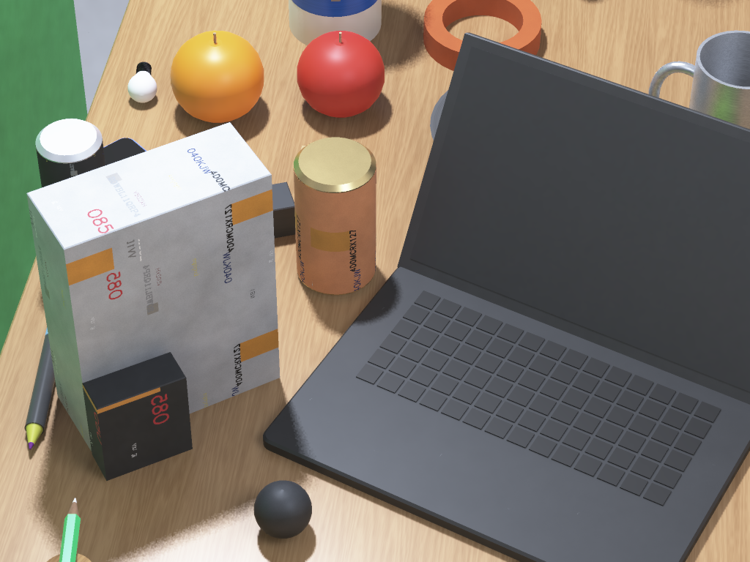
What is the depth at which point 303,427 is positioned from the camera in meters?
1.597

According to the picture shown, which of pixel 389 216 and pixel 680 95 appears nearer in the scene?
pixel 389 216

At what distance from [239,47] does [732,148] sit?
47.4 cm

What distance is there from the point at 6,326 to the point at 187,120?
2.477 ft

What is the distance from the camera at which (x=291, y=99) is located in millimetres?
1900

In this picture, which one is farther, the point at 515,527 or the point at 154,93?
the point at 154,93

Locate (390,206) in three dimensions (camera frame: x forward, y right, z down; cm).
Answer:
(179.6, 1.4, -6.4)

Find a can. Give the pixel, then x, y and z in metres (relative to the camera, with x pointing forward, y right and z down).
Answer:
(335, 215), at (1.650, -0.031, -0.052)

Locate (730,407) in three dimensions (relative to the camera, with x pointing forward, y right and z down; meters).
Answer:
(1.614, 0.276, 0.098)

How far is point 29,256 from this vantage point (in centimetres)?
262.3

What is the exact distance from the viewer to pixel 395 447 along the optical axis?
5.195 ft

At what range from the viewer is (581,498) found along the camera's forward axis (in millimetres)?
1548

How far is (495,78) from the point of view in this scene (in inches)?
65.64

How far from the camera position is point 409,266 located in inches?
67.79

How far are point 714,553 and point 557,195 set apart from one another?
12.46 inches

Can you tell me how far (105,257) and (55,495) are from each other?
0.208m

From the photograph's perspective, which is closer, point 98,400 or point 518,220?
point 98,400

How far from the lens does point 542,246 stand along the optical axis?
1670mm

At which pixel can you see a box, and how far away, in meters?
(162,268), 1.504 meters
